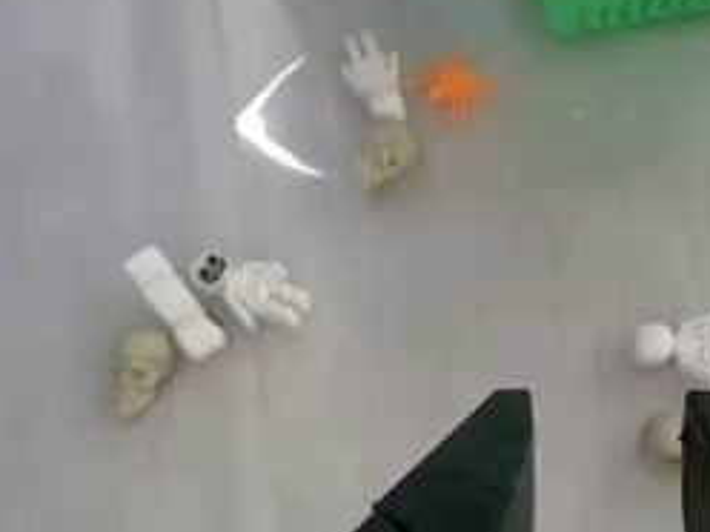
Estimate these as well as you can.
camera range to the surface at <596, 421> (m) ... 0.253
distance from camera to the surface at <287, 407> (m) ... 0.270
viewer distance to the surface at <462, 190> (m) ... 0.293
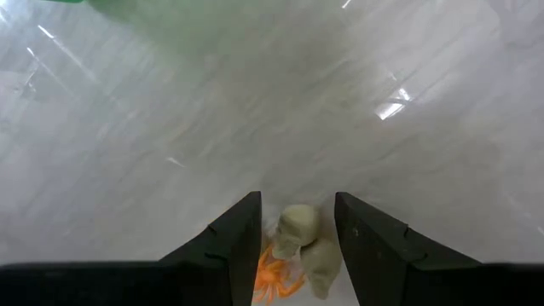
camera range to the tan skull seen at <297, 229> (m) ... 0.105
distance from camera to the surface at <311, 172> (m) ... 0.107
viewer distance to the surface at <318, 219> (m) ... 0.108
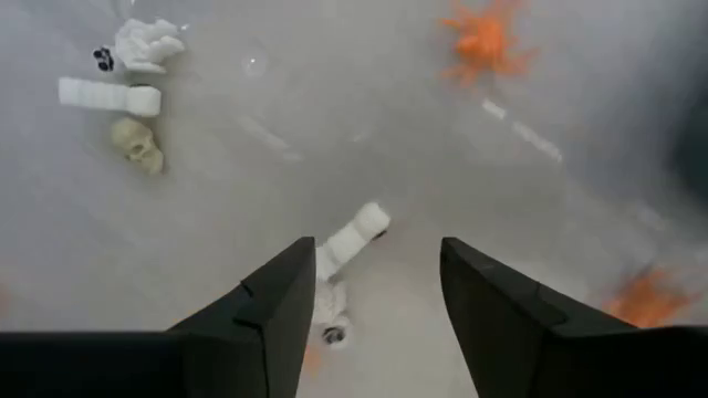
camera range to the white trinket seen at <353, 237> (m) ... 0.147
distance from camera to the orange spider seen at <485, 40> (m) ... 0.127
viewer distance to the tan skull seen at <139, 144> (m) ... 0.145
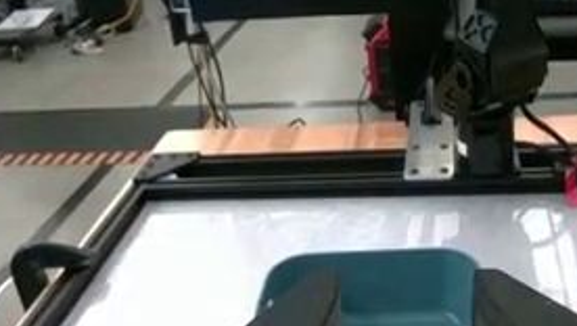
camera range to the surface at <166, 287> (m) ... 0.600
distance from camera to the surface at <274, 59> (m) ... 3.608
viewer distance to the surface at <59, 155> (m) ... 2.927
